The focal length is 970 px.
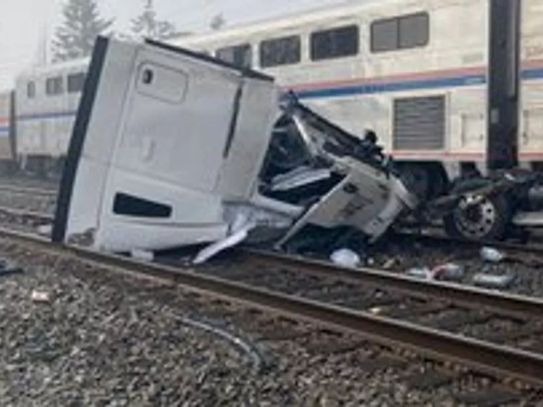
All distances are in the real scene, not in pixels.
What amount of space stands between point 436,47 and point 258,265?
14.9ft

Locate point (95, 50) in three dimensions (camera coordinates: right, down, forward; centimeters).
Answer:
(-195, -170, 1085)

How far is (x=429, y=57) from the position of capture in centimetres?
1388

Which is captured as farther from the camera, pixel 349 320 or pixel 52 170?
pixel 52 170

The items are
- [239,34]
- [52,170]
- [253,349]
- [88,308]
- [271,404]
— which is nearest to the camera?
[271,404]

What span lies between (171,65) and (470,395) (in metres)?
6.48

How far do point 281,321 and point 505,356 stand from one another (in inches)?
93.2

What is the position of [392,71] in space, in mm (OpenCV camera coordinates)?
(1822, -1984, 14562)

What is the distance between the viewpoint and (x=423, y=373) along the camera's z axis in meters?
6.23

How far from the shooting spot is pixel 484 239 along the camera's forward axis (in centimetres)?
1258

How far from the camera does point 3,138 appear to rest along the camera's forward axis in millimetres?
32870

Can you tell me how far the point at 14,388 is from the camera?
6356 millimetres

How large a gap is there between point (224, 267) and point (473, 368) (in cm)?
540

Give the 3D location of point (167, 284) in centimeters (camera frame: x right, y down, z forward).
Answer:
(-105, 81, 987)

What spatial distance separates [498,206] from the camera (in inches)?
491

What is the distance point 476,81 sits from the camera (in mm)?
13144

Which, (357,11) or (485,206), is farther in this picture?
(357,11)

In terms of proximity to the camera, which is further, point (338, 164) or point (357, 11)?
point (357, 11)

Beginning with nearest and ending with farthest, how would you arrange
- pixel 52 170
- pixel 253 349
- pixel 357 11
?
pixel 253 349, pixel 357 11, pixel 52 170

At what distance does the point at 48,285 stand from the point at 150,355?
3395mm

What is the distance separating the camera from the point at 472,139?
13301 mm

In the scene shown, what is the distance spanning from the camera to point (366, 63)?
15.0 meters

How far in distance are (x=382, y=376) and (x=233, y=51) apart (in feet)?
41.8
